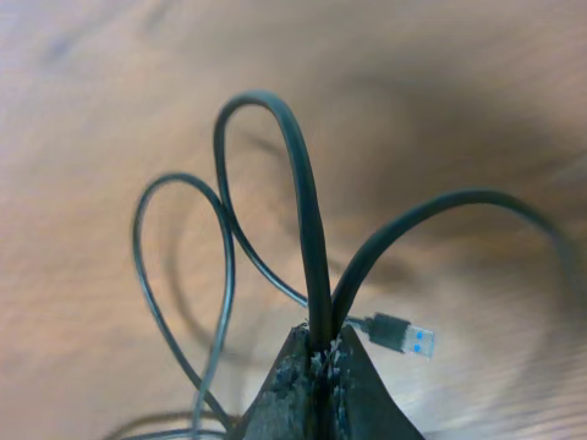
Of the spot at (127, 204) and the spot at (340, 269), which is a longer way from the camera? The spot at (127, 204) is further away.
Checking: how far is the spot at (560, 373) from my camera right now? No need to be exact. About 21 cm from the camera.
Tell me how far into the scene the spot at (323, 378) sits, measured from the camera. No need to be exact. Depth: 7 cm.
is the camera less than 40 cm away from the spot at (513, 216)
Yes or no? Yes
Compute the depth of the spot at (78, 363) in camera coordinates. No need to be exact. Maybe 27 cm.
